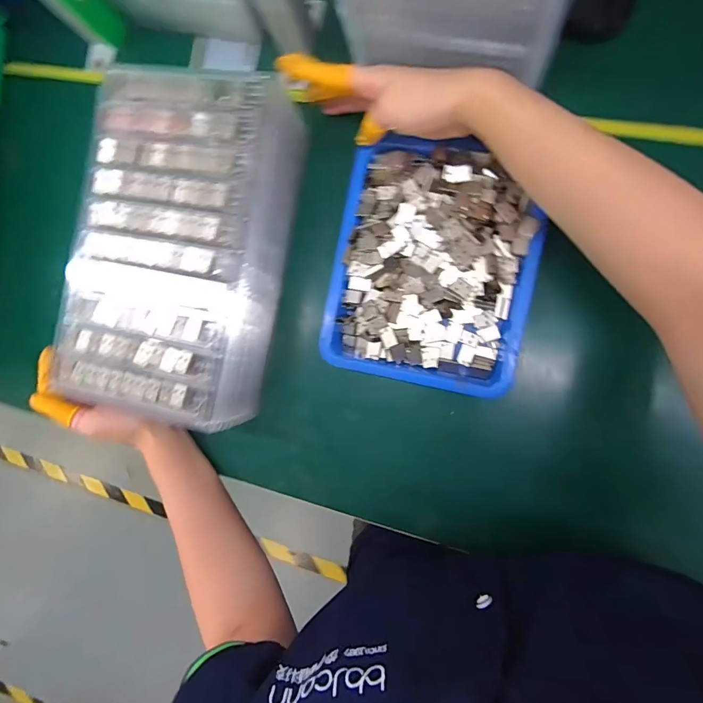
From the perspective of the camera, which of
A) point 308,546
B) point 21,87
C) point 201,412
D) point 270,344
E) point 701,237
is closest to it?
point 701,237

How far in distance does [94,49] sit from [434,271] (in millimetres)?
461

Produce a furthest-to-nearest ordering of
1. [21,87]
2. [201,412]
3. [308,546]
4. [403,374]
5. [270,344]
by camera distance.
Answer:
[308,546] > [21,87] > [270,344] > [403,374] > [201,412]

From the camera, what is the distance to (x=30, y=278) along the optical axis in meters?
0.557

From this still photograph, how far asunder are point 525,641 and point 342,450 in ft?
0.730

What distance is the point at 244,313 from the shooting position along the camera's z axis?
36.4 cm

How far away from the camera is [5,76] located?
49.2 cm

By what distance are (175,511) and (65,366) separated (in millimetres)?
167

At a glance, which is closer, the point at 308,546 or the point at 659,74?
the point at 659,74

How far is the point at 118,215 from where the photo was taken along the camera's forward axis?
0.363 m

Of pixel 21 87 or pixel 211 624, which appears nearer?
pixel 211 624

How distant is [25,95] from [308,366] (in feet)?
1.623

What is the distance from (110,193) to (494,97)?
1.057 feet

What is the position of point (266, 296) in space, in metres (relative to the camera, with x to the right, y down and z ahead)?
(-0.081, -0.052, 0.398)

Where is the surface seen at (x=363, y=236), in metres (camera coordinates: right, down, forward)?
(0.011, -0.105, 0.378)

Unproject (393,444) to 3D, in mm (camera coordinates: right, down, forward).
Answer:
(40, 88, 396)

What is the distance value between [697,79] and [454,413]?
16.57 inches

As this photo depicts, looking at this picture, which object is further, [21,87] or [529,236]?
[21,87]

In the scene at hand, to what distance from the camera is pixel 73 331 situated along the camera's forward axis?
36.7 cm

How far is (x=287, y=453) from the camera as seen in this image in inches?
16.42

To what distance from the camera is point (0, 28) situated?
1.577 feet

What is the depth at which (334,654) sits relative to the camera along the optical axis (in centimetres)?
25.3

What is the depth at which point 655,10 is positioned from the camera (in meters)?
0.458
